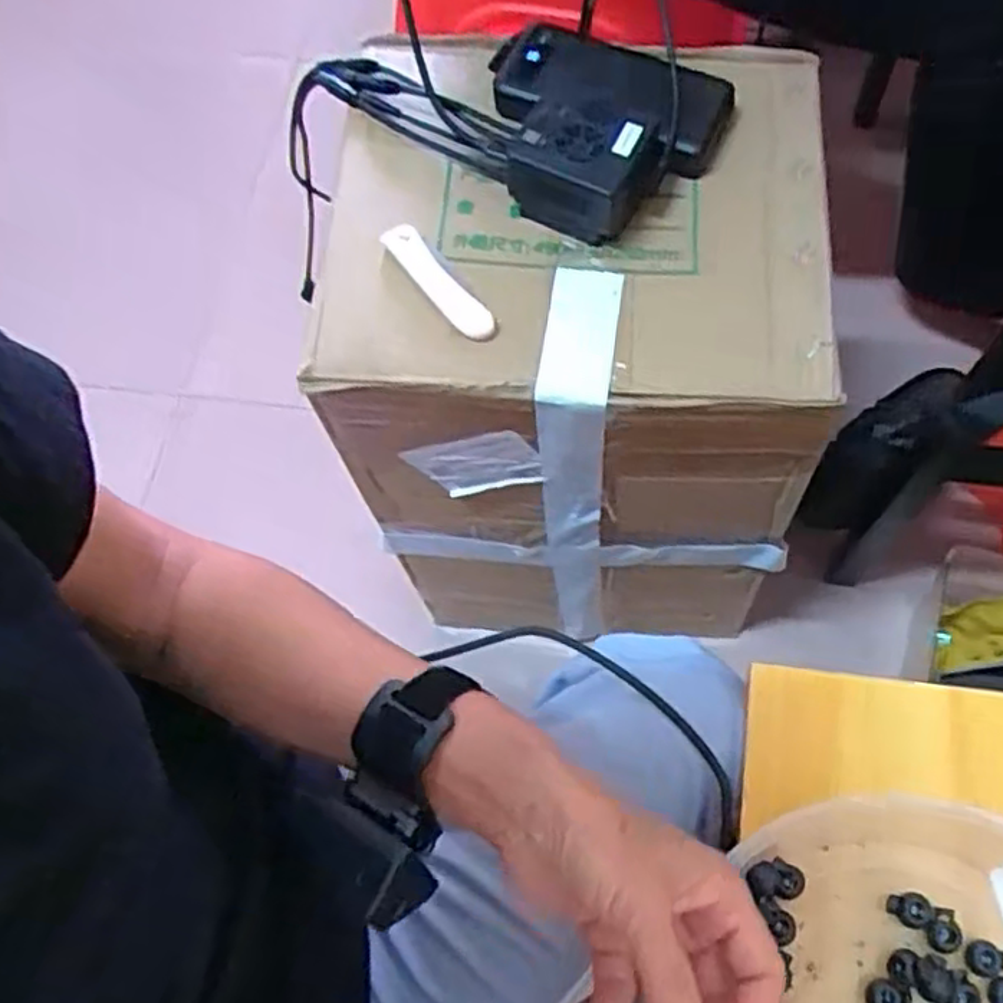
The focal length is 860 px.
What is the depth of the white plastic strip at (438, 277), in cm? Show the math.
Edge pixels: (389, 229), (490, 341)
Real span ≈ 9.5 cm
Apparent span = sqrt((490 - 389)^2 + (341 - 229)^2) = 151 px
Depth = focal length * real span / apparent span = 860 * 9.5 / 151 = 54.1 cm
